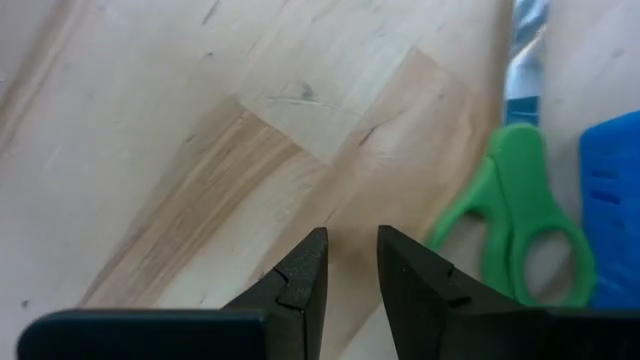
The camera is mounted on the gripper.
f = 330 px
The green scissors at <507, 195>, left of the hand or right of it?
right

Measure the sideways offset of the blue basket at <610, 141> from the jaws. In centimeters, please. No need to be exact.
right: 7 centimeters

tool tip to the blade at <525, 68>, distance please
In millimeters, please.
approximately 80 millimeters

